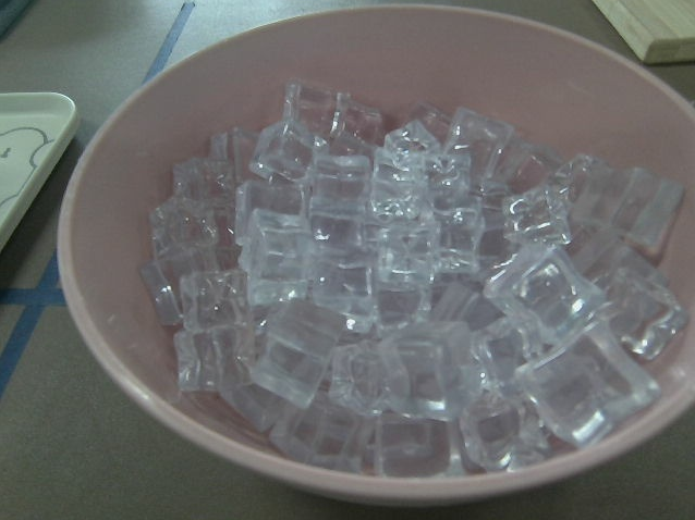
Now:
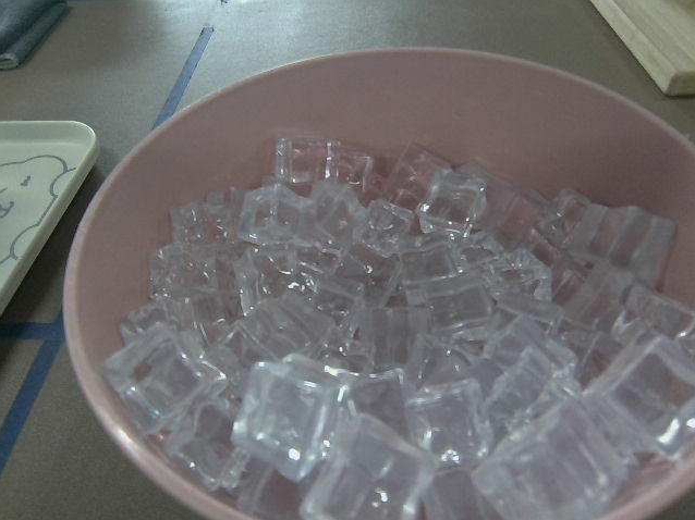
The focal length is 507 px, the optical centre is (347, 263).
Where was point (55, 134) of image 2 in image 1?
[34, 106]
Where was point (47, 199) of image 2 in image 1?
[27, 170]
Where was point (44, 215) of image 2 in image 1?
[24, 185]
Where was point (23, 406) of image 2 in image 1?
[6, 367]
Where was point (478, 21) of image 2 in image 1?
out of view
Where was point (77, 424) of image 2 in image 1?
[61, 384]
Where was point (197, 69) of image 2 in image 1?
[178, 42]
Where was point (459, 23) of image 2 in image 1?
out of view
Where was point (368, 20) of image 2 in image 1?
out of view
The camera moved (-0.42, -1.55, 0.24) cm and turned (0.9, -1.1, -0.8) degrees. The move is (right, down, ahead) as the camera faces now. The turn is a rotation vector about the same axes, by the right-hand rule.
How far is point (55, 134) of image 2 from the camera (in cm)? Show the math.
In image 1: (34, 106)
Lens distortion: small
Corrected for the turn = (34, 106) rotated by (-0.9, 1.1, 0.8) degrees = (51, 112)
Parallax in y = 112 - 134 = -22 px
Pixels from centre = 112 - 263 = -151 px
Depth = (focal length * move down - pixels from centre * move ahead) / parallax = (507 * (-1.55) - (-151) * 0.24) / (-22) = (-785.85 - (-36.24)) / (-22) = -749.61 / (-22) = 34.1 cm
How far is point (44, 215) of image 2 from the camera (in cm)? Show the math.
In image 1: (24, 185)
Lens distortion: small
Corrected for the turn = (24, 185) rotated by (-0.9, 1.1, 0.8) degrees = (39, 190)
Parallax in y = 190 - 215 = -25 px
Pixels from centre = 190 - 263 = -73 px
Depth = (focal length * move down - pixels from centre * move ahead) / parallax = (507 * (-1.55) - (-73) * 0.24) / (-25) = (-785.85 - (-17.52)) / (-25) = -768.33 / (-25) = 30.7 cm
